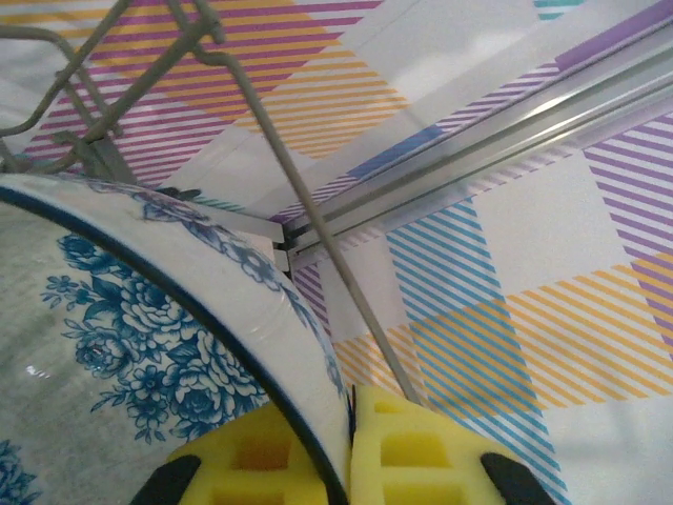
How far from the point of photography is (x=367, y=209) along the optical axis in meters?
0.386

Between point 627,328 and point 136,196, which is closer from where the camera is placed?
point 136,196

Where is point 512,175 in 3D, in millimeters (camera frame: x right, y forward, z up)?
(148, 335, 64)

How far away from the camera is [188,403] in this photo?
127mm

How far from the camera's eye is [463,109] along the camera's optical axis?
30.9 cm

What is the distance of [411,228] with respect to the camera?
385 mm

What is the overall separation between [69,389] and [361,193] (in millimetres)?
298

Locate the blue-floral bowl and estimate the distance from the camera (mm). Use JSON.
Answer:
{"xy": [158, 357], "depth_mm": 126}

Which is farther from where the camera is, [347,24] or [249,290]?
[347,24]

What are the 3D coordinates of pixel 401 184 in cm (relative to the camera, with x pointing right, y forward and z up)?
(6.1, 36.4, 6.1)

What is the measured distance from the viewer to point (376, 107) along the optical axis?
11.15 inches

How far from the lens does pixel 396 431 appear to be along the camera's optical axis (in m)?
0.070

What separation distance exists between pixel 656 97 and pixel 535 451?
26.4 centimetres

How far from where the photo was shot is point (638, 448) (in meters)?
0.269

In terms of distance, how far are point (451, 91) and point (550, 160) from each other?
103 mm

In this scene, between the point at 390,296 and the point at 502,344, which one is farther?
the point at 390,296

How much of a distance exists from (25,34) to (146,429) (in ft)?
0.569

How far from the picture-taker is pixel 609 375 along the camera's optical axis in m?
0.283
